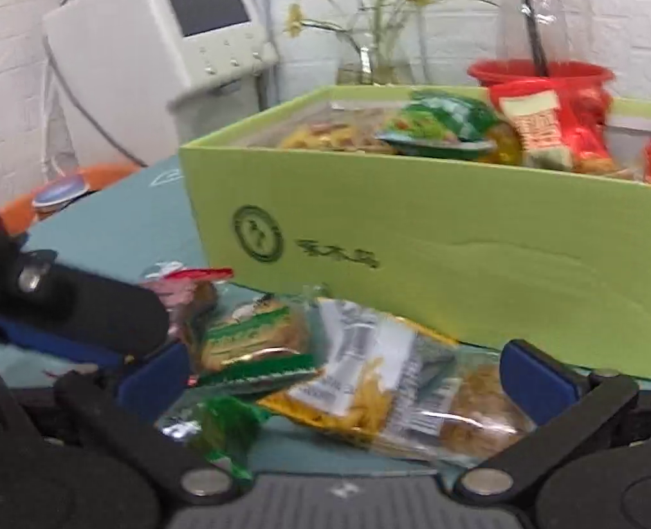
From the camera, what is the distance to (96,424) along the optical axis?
0.069 m

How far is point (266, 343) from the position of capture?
7.96 inches

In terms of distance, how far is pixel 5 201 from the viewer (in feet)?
3.014

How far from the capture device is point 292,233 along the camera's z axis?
0.248 metres

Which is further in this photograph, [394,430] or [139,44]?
[139,44]

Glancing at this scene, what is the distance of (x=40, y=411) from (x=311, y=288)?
18.3 cm

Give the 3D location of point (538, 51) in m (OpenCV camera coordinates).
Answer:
(0.267, -0.264, 0.515)

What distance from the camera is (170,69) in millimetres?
660

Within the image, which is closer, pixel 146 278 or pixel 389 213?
pixel 389 213

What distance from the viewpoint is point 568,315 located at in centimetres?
18.2

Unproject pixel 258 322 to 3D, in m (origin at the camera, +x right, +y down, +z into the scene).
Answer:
(-0.031, 0.027, 0.219)

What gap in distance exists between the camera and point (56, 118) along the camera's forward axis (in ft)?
3.124

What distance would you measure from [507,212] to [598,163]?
0.093 metres

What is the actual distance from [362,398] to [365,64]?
54.0cm

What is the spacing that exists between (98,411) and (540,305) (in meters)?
0.173

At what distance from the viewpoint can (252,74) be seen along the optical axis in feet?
2.773

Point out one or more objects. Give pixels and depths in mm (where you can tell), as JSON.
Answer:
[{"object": "green-and-white biscuit pack", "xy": [256, 338], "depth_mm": 207}, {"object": "glass jug", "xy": [534, 4]}, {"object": "white appliance", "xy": [166, 35], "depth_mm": 637}, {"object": "lime-green box", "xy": [462, 262], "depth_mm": 200}, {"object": "yellow noodle pack", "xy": [391, 396], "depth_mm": 171}, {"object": "small green pack", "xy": [219, 429], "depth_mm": 164}]

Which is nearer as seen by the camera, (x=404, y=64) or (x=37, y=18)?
(x=404, y=64)
